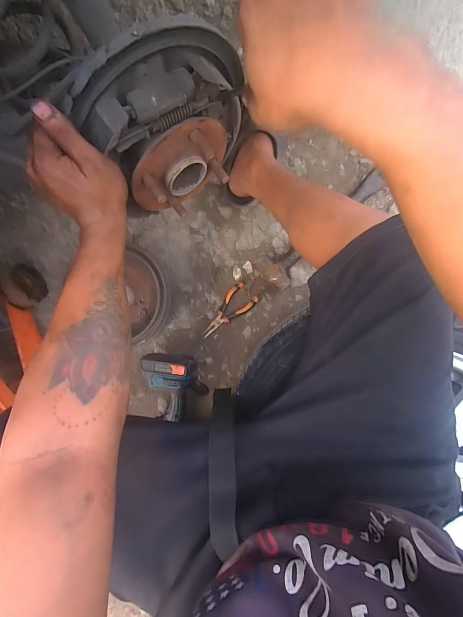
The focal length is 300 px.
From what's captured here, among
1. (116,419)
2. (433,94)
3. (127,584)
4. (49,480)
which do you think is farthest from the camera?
(127,584)

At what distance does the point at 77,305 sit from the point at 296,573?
28.3cm

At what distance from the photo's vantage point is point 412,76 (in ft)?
0.463

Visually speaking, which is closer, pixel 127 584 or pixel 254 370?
pixel 127 584

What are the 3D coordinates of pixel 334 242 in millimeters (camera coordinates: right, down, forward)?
(138, -89, 403)

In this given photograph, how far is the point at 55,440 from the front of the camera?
0.734ft

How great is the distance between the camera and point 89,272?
0.946 ft

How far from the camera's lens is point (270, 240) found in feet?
2.243

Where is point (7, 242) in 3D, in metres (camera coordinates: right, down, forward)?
(-0.553, -0.162, 0.743)

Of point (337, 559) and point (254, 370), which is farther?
point (254, 370)

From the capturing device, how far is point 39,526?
0.604 ft

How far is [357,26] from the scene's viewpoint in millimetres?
147

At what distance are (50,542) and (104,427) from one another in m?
0.078

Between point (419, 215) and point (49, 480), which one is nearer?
point (419, 215)

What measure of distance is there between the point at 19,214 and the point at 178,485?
2.432 ft

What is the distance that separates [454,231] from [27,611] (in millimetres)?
307

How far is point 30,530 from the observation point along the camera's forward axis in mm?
182

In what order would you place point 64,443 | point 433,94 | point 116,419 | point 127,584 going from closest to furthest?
point 433,94 → point 64,443 → point 116,419 → point 127,584

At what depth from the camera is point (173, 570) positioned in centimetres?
33.0

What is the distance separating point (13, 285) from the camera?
0.656 metres

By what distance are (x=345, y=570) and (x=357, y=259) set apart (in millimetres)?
290

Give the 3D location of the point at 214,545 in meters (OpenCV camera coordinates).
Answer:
(-0.017, 0.240, 0.304)

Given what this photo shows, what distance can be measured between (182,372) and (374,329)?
0.400 metres
